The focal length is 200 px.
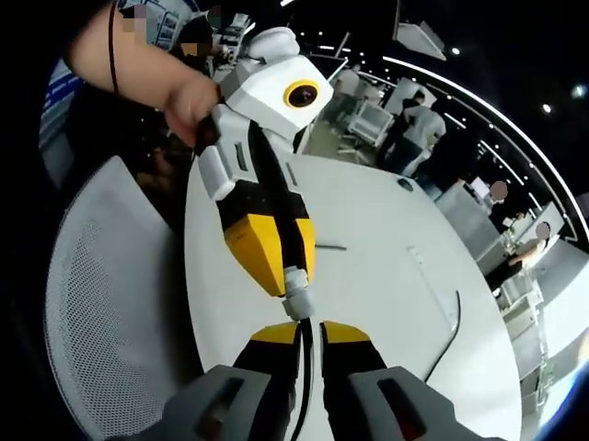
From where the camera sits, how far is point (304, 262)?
0.123m

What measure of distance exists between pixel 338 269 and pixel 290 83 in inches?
13.72

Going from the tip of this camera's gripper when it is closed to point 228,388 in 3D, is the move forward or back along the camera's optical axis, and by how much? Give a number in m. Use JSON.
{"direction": "back", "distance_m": 0.081}

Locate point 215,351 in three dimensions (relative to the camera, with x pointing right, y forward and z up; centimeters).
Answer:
(-12.2, 21.2, -17.2)

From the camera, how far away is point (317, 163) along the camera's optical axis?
2.229 ft

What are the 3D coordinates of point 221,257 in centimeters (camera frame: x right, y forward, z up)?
(-14.2, 31.6, -5.1)

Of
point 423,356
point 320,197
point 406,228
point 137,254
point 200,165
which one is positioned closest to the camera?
point 200,165

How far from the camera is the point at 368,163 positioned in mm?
2959

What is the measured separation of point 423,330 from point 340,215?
1.230ft

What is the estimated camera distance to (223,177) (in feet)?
0.330

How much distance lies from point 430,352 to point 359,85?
172.30 inches

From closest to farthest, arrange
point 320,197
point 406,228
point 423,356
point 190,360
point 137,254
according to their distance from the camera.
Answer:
point 190,360
point 137,254
point 423,356
point 320,197
point 406,228

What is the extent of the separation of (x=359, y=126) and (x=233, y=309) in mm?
2932

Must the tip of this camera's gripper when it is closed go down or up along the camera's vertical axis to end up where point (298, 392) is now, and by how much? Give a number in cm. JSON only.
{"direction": "down", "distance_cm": 17.6}

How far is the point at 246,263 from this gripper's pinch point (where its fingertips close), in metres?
0.059

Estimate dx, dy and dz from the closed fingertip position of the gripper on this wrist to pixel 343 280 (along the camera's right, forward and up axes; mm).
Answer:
(78, 253, -44)

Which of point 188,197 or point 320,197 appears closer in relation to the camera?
point 188,197

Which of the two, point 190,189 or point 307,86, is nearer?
point 307,86

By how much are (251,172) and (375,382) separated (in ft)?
0.405

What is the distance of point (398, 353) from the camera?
11.74 inches

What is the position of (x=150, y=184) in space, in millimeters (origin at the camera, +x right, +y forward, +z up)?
(-568, 548, 165)

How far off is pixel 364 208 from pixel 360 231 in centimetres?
12.2

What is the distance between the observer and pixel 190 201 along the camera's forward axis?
1.197 feet

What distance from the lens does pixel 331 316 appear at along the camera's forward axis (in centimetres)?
31.6

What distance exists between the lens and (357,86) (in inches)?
123.28

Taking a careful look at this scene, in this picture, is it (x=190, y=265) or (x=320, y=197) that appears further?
(x=320, y=197)

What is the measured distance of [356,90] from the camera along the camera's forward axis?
317.7cm
